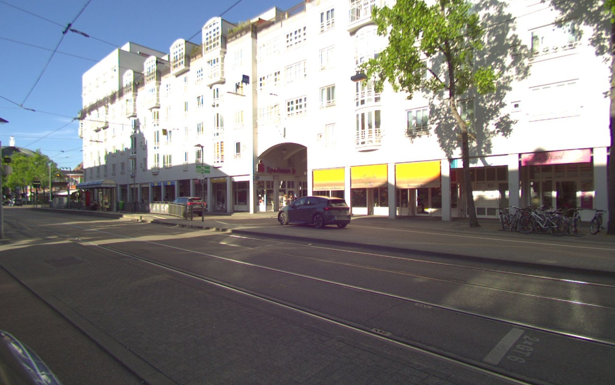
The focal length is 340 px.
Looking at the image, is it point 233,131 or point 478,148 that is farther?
point 233,131

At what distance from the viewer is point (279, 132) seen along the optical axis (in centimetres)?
2864

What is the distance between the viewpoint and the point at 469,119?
734 inches

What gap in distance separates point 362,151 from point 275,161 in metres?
11.7

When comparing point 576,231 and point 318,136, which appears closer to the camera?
point 576,231

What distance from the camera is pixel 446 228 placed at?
55.8 ft

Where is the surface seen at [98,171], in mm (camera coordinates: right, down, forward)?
(-34652, -3427, 55345)

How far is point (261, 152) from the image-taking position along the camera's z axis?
3001cm

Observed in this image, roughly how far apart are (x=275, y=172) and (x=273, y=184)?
111cm

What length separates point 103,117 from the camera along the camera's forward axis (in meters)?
51.9

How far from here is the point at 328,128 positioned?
24.7 metres

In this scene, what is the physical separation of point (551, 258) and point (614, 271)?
129 centimetres

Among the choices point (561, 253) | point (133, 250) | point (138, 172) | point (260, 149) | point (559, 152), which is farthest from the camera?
point (138, 172)

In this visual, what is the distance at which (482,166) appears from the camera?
18181 mm

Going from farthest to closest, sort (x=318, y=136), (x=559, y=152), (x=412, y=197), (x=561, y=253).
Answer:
(x=318, y=136)
(x=412, y=197)
(x=559, y=152)
(x=561, y=253)

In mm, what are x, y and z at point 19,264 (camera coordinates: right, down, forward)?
(-6491, 1576, 7482)

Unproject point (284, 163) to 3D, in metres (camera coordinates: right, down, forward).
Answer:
(-2.29, -2.71, 33.04)

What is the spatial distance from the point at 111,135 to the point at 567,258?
2259 inches

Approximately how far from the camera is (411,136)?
67.4 feet

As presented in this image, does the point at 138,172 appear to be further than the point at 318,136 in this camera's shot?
Yes

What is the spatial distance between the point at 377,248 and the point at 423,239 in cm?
292

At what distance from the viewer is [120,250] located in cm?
1021

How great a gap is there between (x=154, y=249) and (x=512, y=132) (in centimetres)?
1711
